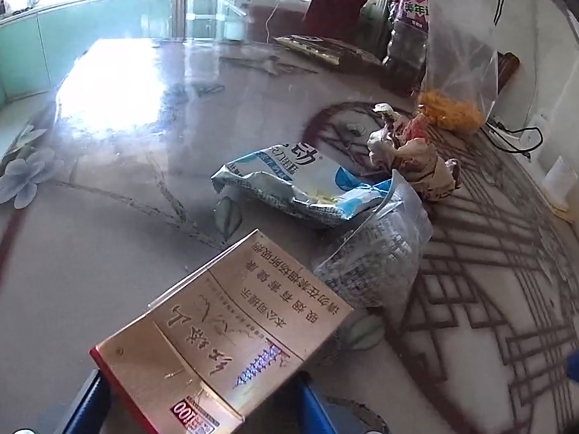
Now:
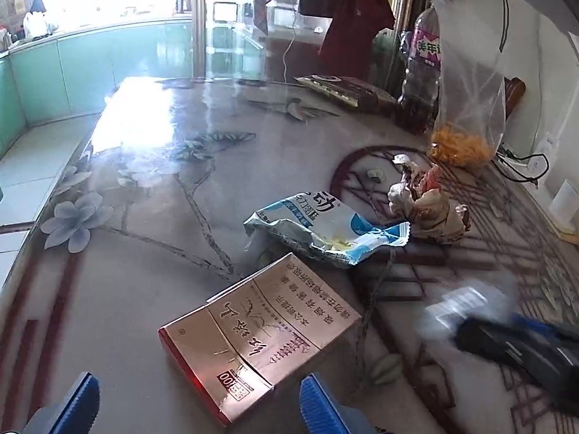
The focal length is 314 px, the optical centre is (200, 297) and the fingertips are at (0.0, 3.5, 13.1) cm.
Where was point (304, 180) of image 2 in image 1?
[278, 131]
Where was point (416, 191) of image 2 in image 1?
[399, 140]
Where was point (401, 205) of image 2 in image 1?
[382, 155]
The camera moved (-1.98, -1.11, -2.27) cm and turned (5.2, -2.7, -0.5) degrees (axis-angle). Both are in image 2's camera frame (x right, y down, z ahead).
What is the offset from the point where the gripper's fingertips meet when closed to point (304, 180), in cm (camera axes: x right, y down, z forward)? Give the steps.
Same point in image 1: (278, 131)
Lens distortion: too large to triangulate
Depth ≈ 25.3 cm
Right of the camera ≈ 9.2 cm
Down from the camera ≈ -10.4 cm
Offset = (right, down, depth) − fingertips = (9.2, -10.4, 25.3) − (0.0, 3.5, 13.1) = (9.2, -13.9, 12.2) cm
Between the fingers? no
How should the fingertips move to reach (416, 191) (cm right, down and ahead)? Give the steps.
Same point in image 1: (399, 140)
Lens distortion: too large to triangulate
Depth ≈ 19.2 cm
Right of the camera ≈ 16.9 cm
Down from the camera ≈ -8.3 cm
Offset = (right, down, depth) − fingertips = (16.9, -8.3, 19.2) − (0.0, 3.5, 13.1) = (16.9, -11.8, 6.1) cm
Between the fingers? no
